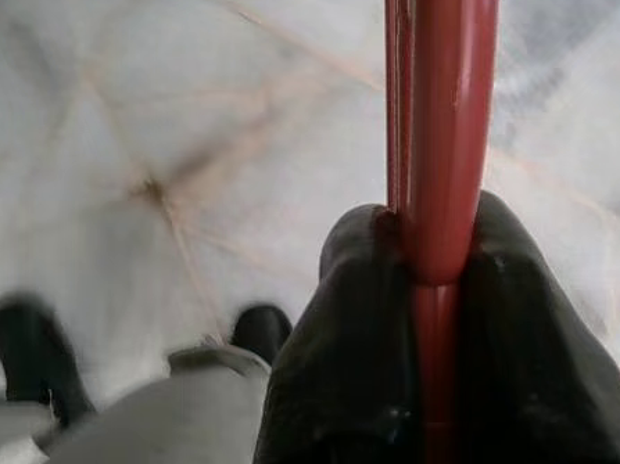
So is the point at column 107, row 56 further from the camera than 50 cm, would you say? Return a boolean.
True
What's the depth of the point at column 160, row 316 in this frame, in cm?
Approx. 65 cm
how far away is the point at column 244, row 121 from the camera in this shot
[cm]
Approx. 64 cm
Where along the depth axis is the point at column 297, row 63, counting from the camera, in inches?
Approx. 25 in
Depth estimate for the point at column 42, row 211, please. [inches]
Approx. 26 in
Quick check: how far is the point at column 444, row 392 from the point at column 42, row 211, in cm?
Approx. 66 cm
